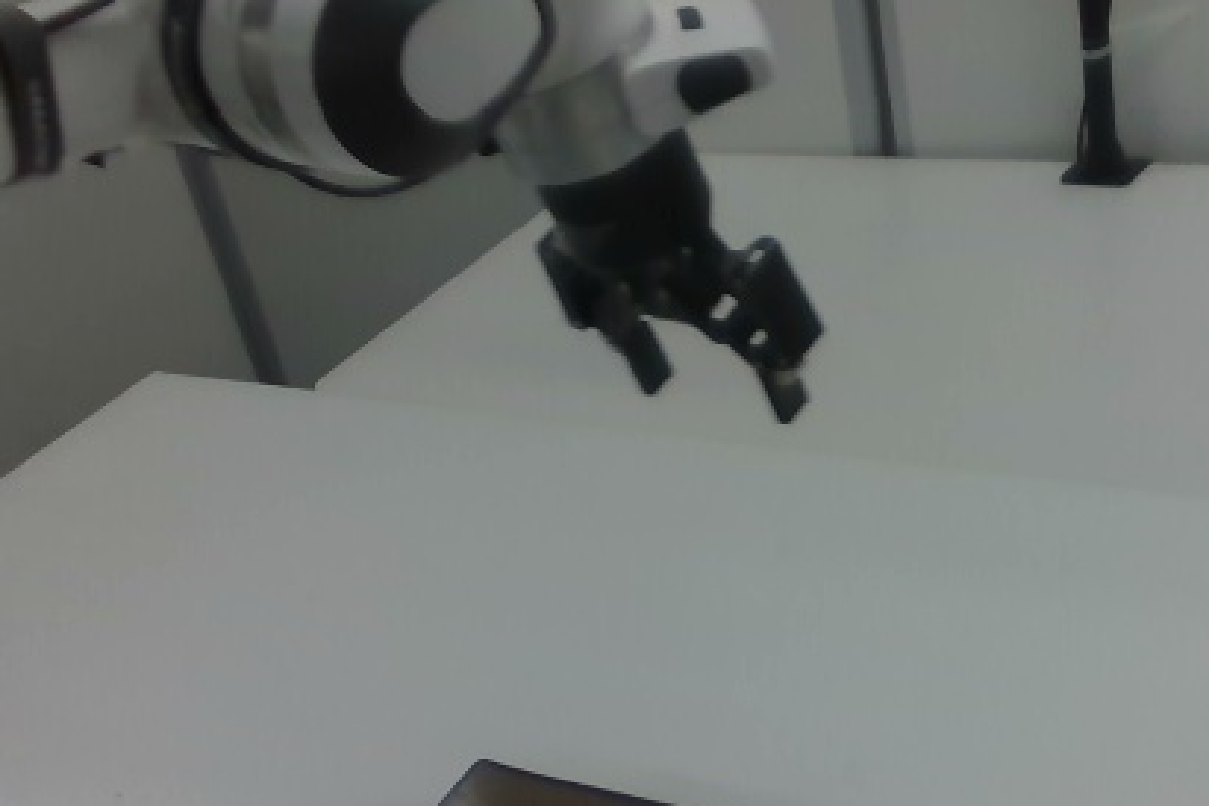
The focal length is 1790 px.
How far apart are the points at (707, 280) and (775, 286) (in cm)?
3.3
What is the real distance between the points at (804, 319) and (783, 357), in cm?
2.1
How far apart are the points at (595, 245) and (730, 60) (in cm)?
10.7
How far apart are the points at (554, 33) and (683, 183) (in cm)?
10.5
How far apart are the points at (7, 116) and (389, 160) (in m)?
0.143
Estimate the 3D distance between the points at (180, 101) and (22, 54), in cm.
6.8
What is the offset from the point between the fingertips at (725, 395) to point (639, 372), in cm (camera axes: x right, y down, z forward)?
-4.5, -1.3, 1.1
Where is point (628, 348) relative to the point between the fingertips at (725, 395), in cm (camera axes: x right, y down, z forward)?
-5.0, -2.4, 0.0
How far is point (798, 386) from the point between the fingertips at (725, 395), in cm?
5.9
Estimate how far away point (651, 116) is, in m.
0.774
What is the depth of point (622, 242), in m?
0.815
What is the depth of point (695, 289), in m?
0.848
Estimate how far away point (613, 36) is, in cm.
75.4
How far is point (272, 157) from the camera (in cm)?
72.7
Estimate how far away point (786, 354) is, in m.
0.844
